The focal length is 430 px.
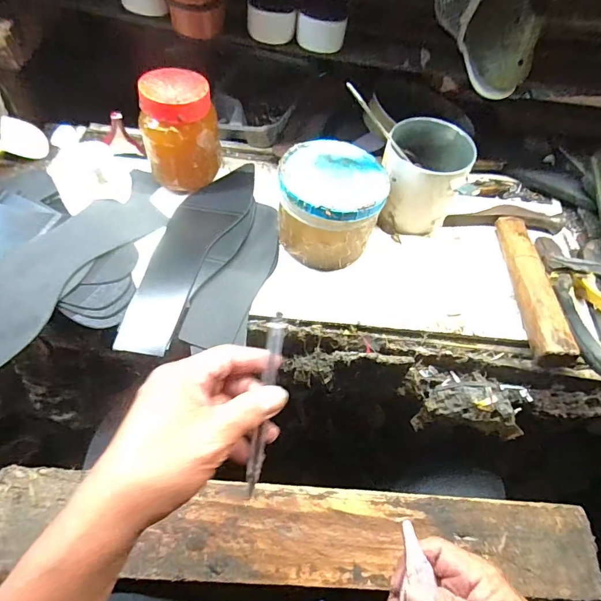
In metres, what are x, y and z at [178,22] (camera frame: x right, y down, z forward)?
(-0.131, -0.299, 0.458)

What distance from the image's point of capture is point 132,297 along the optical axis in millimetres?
410

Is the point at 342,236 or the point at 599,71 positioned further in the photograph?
the point at 599,71

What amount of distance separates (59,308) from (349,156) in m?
0.315

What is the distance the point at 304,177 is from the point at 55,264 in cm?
25.4

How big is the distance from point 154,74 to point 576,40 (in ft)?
2.207

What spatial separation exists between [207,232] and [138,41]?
0.462 metres

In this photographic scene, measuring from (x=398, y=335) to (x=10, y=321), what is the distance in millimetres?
365

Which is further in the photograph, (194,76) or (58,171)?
(58,171)

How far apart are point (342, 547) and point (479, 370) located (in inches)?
8.84

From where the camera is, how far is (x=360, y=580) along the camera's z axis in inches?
16.44

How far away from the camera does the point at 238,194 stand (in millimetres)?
489

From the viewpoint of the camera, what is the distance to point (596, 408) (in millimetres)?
442

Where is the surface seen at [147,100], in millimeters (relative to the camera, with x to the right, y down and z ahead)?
(-149, -195, 414)

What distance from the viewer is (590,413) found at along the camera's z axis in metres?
0.444

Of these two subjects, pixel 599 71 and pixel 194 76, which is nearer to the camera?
pixel 194 76

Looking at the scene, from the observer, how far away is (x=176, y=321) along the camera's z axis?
0.399 m

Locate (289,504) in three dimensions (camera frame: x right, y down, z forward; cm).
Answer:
(-1.1, 21.2, 44.2)

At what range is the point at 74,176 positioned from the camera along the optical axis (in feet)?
1.596

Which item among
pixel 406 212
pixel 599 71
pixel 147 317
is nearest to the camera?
pixel 147 317

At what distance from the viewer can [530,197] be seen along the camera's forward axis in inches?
21.69

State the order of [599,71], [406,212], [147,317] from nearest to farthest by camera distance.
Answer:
[147,317]
[406,212]
[599,71]

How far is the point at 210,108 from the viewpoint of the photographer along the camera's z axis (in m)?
0.447
